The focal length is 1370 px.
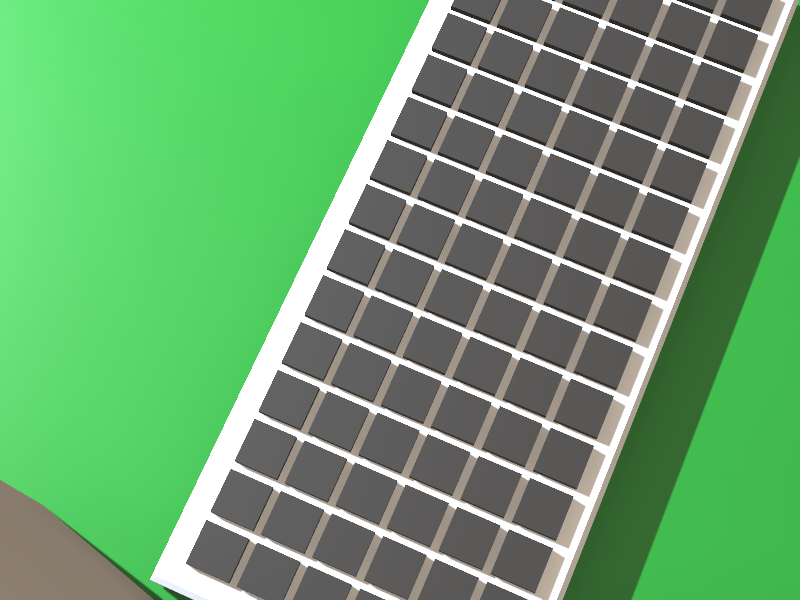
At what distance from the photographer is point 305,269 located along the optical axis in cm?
49.2

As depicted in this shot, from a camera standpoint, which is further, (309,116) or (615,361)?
(309,116)

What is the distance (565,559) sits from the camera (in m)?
0.461

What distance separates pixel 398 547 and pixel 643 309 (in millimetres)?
120

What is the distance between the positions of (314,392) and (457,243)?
0.244ft

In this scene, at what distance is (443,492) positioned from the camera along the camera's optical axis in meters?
0.468

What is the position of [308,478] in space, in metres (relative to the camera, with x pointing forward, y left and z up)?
(0.467, 0.031, -0.061)

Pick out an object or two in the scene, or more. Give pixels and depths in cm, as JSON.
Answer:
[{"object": "keyboard", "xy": [480, 306], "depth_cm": 48.7}]

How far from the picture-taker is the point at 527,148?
502 mm

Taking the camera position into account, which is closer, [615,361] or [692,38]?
[615,361]

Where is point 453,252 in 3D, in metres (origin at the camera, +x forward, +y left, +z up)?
(0.490, -0.019, 0.017)

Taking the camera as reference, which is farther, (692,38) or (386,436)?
(692,38)

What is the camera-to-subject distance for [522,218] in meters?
0.494

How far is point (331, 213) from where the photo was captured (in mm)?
498

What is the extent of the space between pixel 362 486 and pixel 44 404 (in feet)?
0.396

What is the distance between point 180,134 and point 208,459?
0.129 metres

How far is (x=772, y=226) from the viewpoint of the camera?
1.676 ft

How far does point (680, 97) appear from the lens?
1.676 feet
